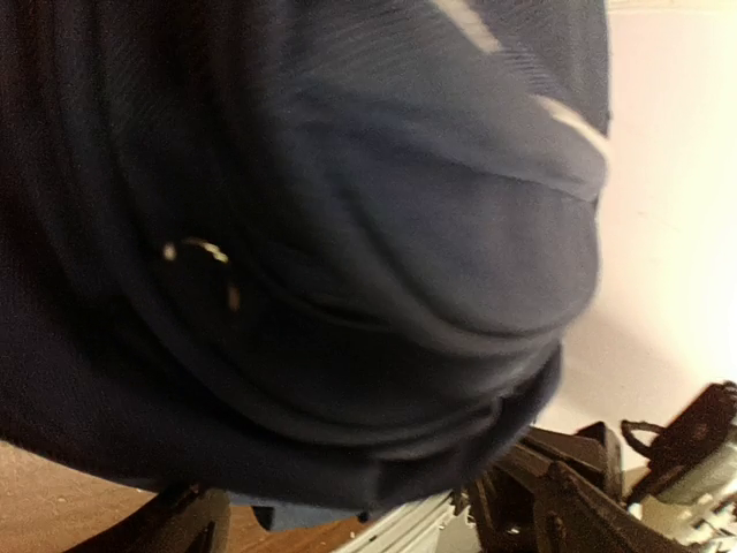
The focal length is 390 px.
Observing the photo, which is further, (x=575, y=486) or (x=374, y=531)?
(x=374, y=531)

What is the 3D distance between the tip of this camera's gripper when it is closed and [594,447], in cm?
13.4

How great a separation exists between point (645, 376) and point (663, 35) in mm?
570

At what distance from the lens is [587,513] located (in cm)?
6.4

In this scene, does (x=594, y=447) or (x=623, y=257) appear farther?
(x=623, y=257)

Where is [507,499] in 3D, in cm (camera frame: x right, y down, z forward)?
(6.1, 10.0, 15.8)

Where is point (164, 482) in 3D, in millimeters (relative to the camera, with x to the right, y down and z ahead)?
(-49, 44, 72)

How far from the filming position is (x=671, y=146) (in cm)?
45.3

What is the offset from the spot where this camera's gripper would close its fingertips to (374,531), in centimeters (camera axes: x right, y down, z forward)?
(-0.4, 15.4, 19.2)

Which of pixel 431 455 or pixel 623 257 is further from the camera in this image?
pixel 623 257

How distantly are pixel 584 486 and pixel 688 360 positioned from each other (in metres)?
0.56

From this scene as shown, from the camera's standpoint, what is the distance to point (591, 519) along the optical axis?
6.3 centimetres

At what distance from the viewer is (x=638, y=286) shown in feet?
1.64

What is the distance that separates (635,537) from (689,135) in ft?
2.10

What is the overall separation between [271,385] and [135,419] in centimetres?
3.1

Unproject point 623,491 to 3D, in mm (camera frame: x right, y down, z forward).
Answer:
(131, 108, 159)

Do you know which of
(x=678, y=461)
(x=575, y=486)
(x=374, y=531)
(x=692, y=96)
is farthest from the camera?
(x=692, y=96)

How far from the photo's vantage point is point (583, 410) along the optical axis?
1.815 feet

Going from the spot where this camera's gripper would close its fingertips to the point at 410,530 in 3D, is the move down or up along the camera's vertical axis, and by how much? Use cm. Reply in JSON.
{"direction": "down", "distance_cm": 18.8}

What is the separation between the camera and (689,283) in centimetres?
44.7

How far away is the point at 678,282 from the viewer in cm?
45.8

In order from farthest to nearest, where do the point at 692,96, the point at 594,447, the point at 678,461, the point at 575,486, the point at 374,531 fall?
the point at 692,96 > the point at 374,531 > the point at 594,447 > the point at 678,461 > the point at 575,486

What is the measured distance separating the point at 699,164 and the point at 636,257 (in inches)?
7.26

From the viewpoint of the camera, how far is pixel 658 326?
1.573ft

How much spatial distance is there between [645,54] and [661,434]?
2.121ft

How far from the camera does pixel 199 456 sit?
71 mm

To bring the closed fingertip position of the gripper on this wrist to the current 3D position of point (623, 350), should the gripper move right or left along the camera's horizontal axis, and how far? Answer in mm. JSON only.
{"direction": "right", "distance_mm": 380}
